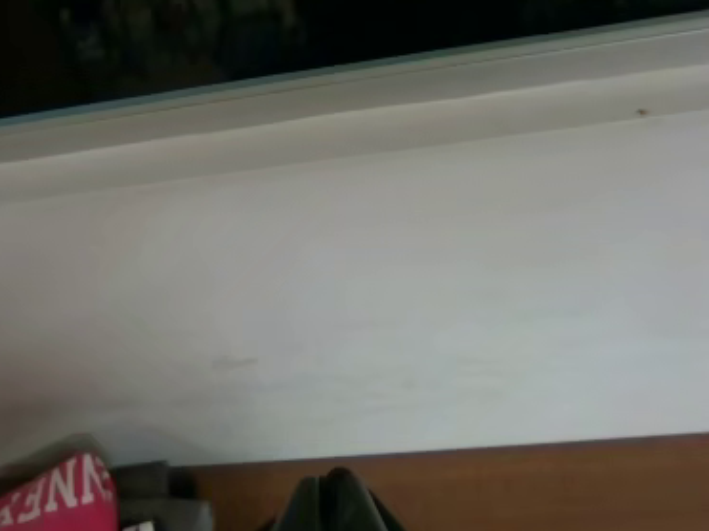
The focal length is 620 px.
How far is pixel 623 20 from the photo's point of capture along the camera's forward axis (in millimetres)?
356

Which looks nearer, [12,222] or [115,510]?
[12,222]

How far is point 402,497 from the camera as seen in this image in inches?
22.88

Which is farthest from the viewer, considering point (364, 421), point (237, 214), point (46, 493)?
point (364, 421)

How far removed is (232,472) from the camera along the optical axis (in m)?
0.62

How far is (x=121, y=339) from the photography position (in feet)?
1.59

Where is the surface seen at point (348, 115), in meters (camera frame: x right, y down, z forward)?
(-0.004, -0.084, 0.353)

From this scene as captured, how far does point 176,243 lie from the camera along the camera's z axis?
16.32 inches

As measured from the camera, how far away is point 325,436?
591 mm

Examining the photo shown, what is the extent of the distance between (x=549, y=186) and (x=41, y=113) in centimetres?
32.1

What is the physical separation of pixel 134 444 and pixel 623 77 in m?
0.53

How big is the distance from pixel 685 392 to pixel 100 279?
48.6 centimetres

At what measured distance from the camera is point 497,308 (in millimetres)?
459

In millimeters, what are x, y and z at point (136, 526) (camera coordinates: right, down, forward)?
(-187, 224, 518)

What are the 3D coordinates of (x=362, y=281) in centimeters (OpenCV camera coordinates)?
(0.5, 1.2, 43.9)

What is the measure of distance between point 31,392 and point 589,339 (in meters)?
0.48

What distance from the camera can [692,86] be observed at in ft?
1.11

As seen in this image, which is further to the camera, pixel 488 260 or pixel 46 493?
pixel 46 493

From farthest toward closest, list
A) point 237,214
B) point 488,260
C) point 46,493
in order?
1. point 46,493
2. point 488,260
3. point 237,214

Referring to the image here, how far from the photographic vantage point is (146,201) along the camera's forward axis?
390 mm

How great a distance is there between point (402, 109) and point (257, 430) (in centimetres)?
35.7

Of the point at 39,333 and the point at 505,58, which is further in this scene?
the point at 39,333

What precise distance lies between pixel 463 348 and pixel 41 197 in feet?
1.06
